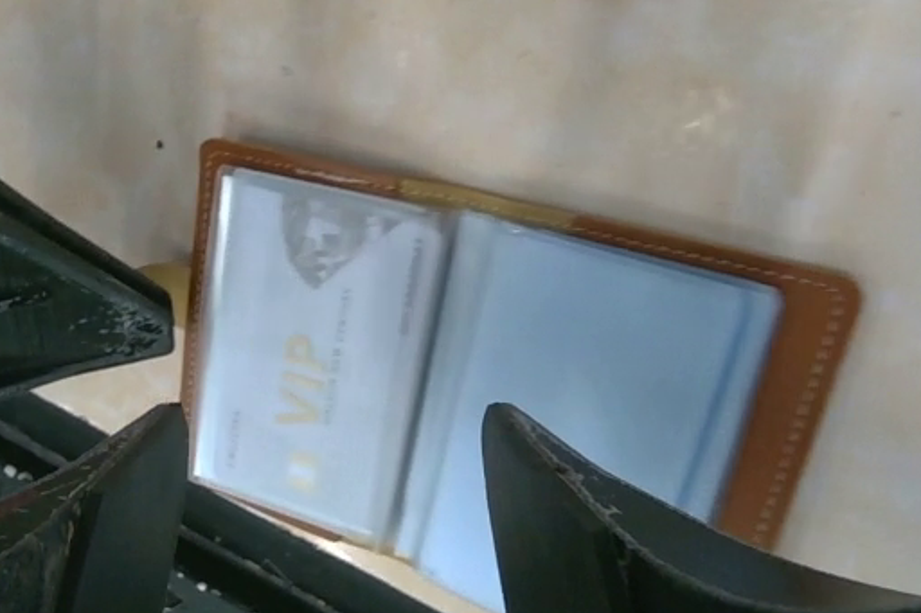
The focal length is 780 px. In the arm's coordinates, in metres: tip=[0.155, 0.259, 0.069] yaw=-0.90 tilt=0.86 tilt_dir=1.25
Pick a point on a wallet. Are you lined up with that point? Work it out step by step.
Wallet: pixel (403, 297)
Spot straight below the gripper: (441, 366)
Offset right in the image ≈ -0.011 m
Offset up in the image ≈ 0.015 m
Image right, in the arm's axes = (cos(yaw), sin(yaw)) = (cos(-0.90), sin(-0.90)) = (0.622, -0.783)
Image up, in the arm's axes = (-sin(yaw), cos(yaw)) = (0.783, 0.622)
Move = offset right × image right + offset up × image up = -0.011 × (0.622, -0.783) + 0.015 × (0.783, 0.622) = (0.005, 0.018) m
New position = tip + move = (0.155, 0.259) + (0.005, 0.018) = (0.160, 0.277) m
Length of the move = √(0.005² + 0.018²) = 0.019 m
Lined up (within 0.02 m)? 0.019 < 0.02, so yes
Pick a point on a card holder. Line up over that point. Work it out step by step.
Card holder: pixel (806, 297)
Spot straight below the gripper: (441, 366)
Offset right in the image ≈ 0.075 m
Offset up in the image ≈ 0.022 m
Image right, in the arm's axes = (cos(yaw), sin(yaw)) = (cos(-0.90), sin(-0.90)) = (0.622, -0.783)
Image up, in the arm's axes = (-sin(yaw), cos(yaw)) = (0.783, 0.622)
Move = offset right × image right + offset up × image up = 0.075 × (0.622, -0.783) + 0.022 × (0.783, 0.622) = (0.064, -0.045) m
New position = tip + move = (0.155, 0.259) + (0.064, -0.045) = (0.219, 0.214) m
Length of the move = √(0.064² + (-0.045)²) = 0.078 m
Already lined up (within 0.02 m)? 0.078 ≥ 0.02, so no
